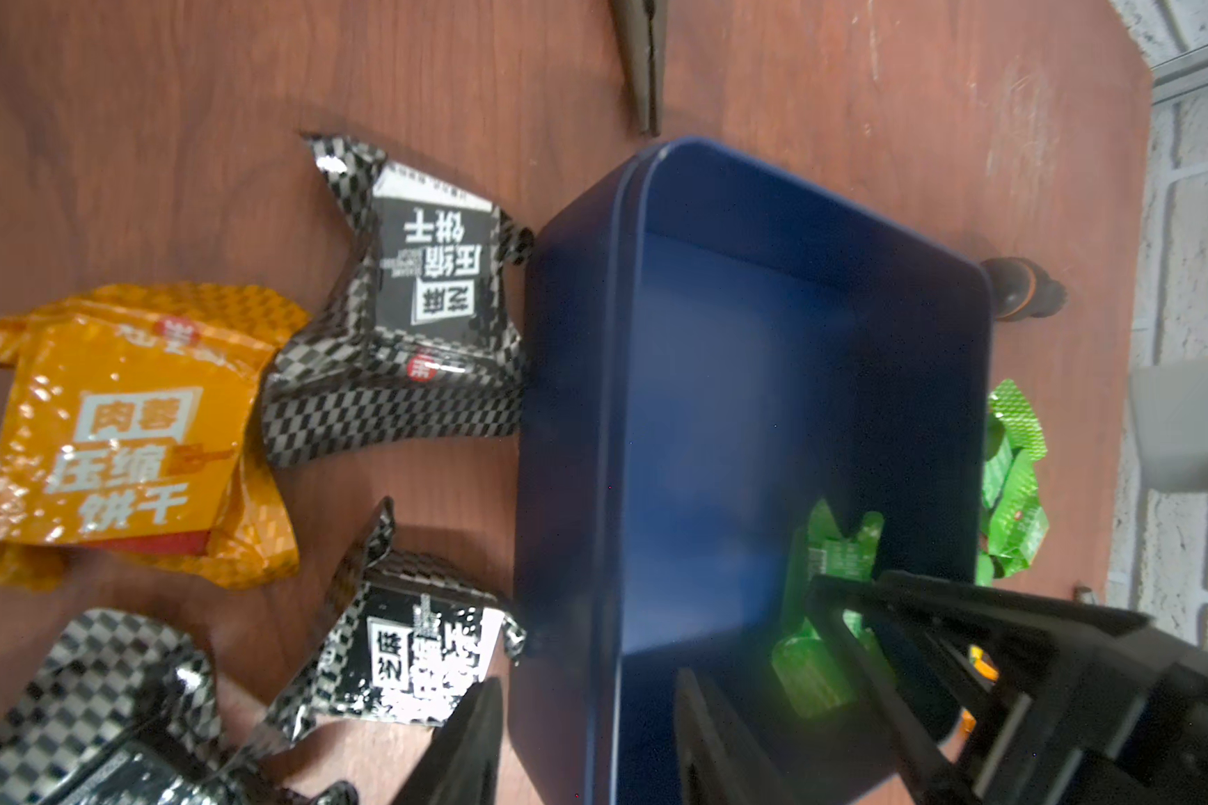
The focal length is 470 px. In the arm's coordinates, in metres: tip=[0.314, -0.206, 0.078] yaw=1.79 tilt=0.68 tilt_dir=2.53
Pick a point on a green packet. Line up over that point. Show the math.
Green packet: at (823, 553)
Spot straight below the gripper: (508, 602)
Error right in the picture ≈ 0.148 m
Error up in the picture ≈ -0.008 m (as if seen from straight overhead; perspective puts the point's pixel above the landing spot)
Picture right, in the arm's axes = (cos(yaw), sin(yaw)) = (cos(1.79), sin(1.79)) = (-0.217, 0.976)
Picture up, in the arm's axes = (-sin(yaw), cos(yaw)) = (-0.976, -0.217)
Move = error right × picture right + error up × picture up = 0.148 × (-0.217, 0.976) + (-0.008) × (-0.976, -0.217) = (-0.024, 0.146) m
New position = tip + move = (0.314, -0.206) + (-0.024, 0.146) = (0.290, -0.060) m
Distance to move = √((-0.024)² + 0.146²) = 0.148 m
Lined up before the move (within 0.02 m)? 0.148 ≥ 0.02, so no
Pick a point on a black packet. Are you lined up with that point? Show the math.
Black packet: at (406, 365)
Spot straight below the gripper: (508, 602)
Error right in the picture ≈ -0.029 m
Error up in the picture ≈ 0.064 m
Picture right, in the arm's axes = (cos(yaw), sin(yaw)) = (cos(1.79), sin(1.79)) = (-0.217, 0.976)
Picture up, in the arm's axes = (-sin(yaw), cos(yaw)) = (-0.976, -0.217)
Move = error right × picture right + error up × picture up = -0.029 × (-0.217, 0.976) + 0.064 × (-0.976, -0.217) = (-0.056, -0.042) m
New position = tip + move = (0.314, -0.206) + (-0.056, -0.042) = (0.258, -0.248) m
Distance to move = √((-0.056)² + (-0.042)²) = 0.070 m
Lined up (within 0.02 m)? 0.070 ≥ 0.02, so no
